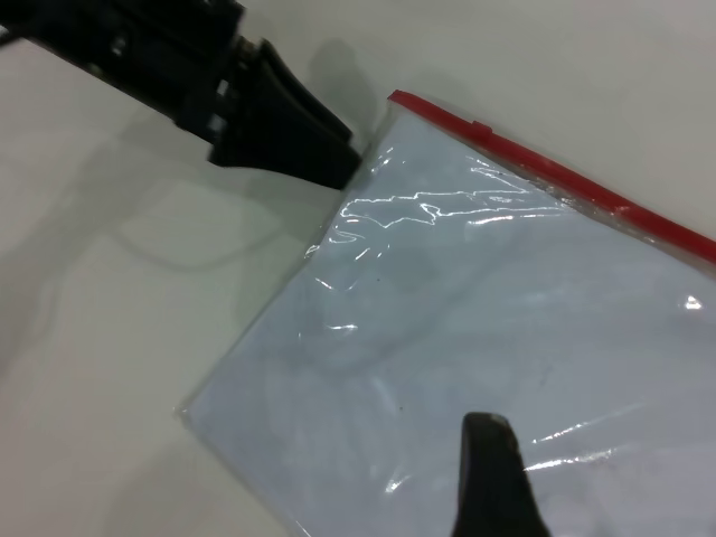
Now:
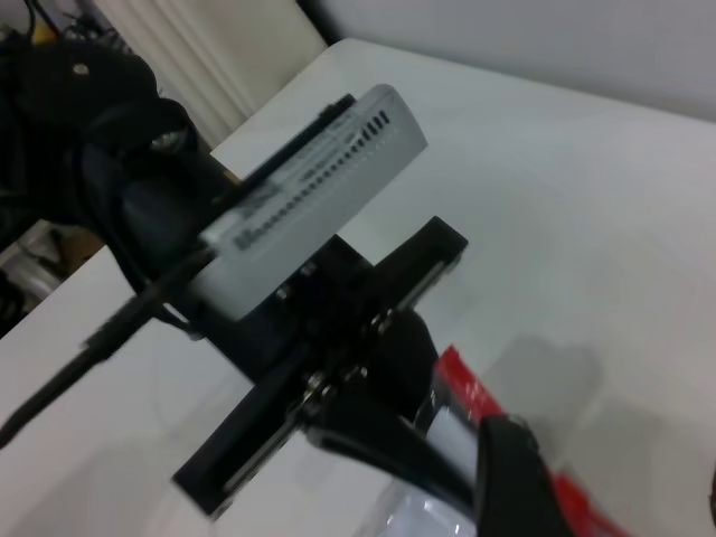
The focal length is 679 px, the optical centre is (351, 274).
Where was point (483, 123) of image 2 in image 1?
out of view
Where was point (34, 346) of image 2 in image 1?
out of view
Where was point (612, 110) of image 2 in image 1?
out of view
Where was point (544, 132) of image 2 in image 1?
out of view
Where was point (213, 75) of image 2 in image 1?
out of view
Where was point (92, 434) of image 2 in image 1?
out of view
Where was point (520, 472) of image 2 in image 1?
on the gripper
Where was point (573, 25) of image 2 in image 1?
out of view
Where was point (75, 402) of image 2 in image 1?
out of view
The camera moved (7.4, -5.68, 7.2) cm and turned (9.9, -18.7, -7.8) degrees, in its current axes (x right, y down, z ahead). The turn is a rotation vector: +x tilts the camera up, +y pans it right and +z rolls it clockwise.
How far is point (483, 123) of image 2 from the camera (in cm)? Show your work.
In image 1: out of view, so can't triangulate
Depth ~ 50.6 cm
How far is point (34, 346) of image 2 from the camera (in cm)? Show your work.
In image 1: out of view, so can't triangulate
Depth ~ 66.4 cm
